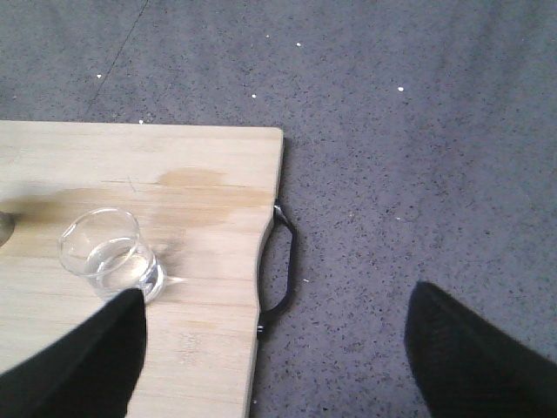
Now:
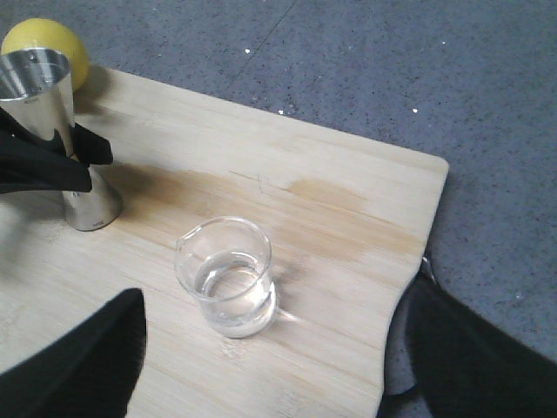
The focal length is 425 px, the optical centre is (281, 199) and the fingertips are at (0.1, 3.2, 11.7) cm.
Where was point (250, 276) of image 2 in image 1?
[136, 258]
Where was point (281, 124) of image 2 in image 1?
[140, 131]
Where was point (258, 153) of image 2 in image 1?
[125, 160]
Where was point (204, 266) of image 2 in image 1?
[93, 259]
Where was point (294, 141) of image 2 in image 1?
[155, 142]
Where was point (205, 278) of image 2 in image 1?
[96, 269]
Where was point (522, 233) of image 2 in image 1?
[347, 169]
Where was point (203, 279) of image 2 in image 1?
[93, 270]
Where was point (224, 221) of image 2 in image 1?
[95, 214]
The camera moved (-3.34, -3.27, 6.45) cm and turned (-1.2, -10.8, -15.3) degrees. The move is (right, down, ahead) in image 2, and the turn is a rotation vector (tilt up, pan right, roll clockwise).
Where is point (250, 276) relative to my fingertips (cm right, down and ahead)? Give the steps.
In image 1: (136, 258)
Lens distortion: small
Corrected for the turn = (136, 258) rotated by (1.2, 10.8, 15.3) degrees = (212, 218)
Disparity in y = 218 - 276 = -58 px
Pixels from centre = 218 - 199 = 19 px
Depth = (focal length * move down - pixels from centre * move ahead) / disparity = (425 * (-3.27) - 19 * 6.45) / (-58) = (-1389.75 - 122.55) / (-58) = -1512.3 / (-58) = 26.1 cm
Right of the camera = (x - centre x) * depth / focal length = (250 - 281) * 26.1 / 425 = -1.9 cm
Down from the camera = (y - centre y) * depth / focal length = (276 - 199) * 26.1 / 425 = 4.7 cm
From the fingertips = (right, down, depth) - fingertips = (-1.9, 4.7, 26.1) - (0.1, 3.2, 11.7) = (-2.0, 1.5, 14.4) cm
Between the fingers? no
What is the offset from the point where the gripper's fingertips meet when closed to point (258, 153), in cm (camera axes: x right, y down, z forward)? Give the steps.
In image 1: (125, 160)
Lens distortion: small
Corrected for the turn = (125, 160) rotated by (1.2, 10.8, 15.3) degrees = (226, 125)
Disparity in x = 226 - 258 = -32 px
Pixels from centre = 226 - 281 = -55 px
Depth = (focal length * move right - pixels from centre * move ahead) / disparity = (425 * (-3.34) - (-55) * 6.45) / (-32) = (-1419.5 - (-354.75)) / (-32) = -1064.75 / (-32) = 33.3 cm
Right of the camera = (x - centre x) * depth / focal length = (258 - 281) * 33.3 / 425 = -1.8 cm
Down from the camera = (y - centre y) * depth / focal length = (153 - 199) * 33.3 / 425 = -3.6 cm
From the fingertips = (right, down, depth) - fingertips = (-1.8, -3.6, 33.3) - (0.1, 3.2, 11.7) = (-1.9, -6.8, 21.6) cm
Between the fingers? no
